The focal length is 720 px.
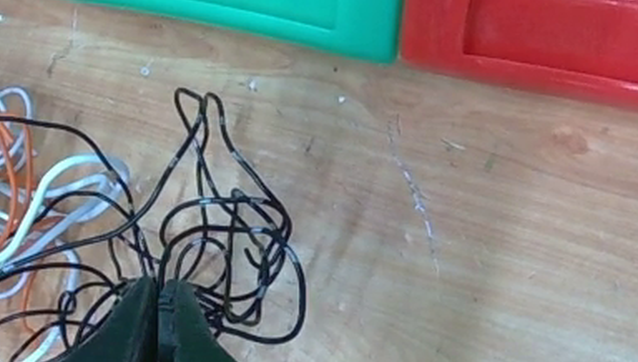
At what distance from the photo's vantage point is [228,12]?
0.650 feet

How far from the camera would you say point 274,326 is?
8.56 inches

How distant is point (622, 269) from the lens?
0.199 meters

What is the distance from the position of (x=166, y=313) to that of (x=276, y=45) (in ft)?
0.430

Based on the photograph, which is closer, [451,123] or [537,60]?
[537,60]

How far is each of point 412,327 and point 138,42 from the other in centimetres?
13.1

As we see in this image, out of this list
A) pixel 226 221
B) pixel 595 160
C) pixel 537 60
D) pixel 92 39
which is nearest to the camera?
pixel 537 60

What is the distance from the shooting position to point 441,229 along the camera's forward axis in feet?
0.690

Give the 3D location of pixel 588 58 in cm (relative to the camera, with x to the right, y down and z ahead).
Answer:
(5.9, -2.7, 17.2)

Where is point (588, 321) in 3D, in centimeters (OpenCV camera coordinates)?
(6.8, 3.7, 19.9)

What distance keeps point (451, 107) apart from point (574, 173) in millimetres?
37

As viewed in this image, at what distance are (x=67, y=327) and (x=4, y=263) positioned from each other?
31 mm

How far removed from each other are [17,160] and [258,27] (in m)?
0.105

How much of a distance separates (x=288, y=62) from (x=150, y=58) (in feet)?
0.162

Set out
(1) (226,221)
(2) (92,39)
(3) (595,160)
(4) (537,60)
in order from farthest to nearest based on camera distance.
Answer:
(2) (92,39) > (1) (226,221) > (3) (595,160) > (4) (537,60)

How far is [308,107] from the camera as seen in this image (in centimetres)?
22.5

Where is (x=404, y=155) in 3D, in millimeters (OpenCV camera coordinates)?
(23, -7, 216)

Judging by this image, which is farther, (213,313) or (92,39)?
(92,39)

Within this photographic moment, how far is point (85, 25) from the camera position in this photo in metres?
0.249

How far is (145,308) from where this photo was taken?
0.118 meters

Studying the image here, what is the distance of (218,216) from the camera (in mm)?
226

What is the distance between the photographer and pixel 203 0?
0.200 m

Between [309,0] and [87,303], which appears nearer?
[309,0]
